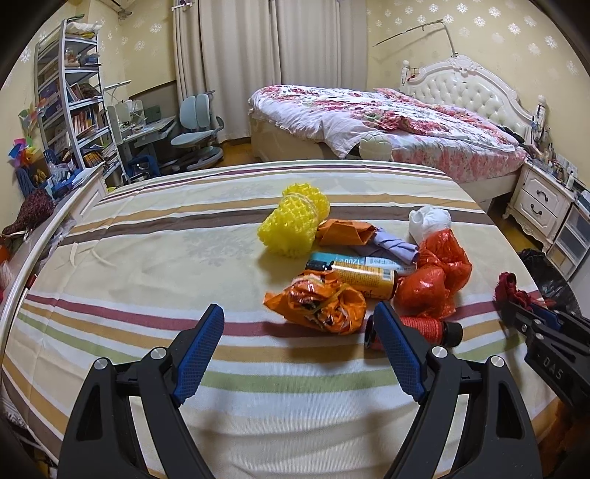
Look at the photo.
<question>depth from camera for the white wad</question>
<answer>roughly 18.9 centimetres</answer>
<question>what depth is pixel (419, 153) at</question>
<answer>roughly 62.4 centimetres</answer>
<question>Tell me the distance from the camera to the orange wrapper at (320, 305).</question>
<answer>roughly 13.0 centimetres</answer>
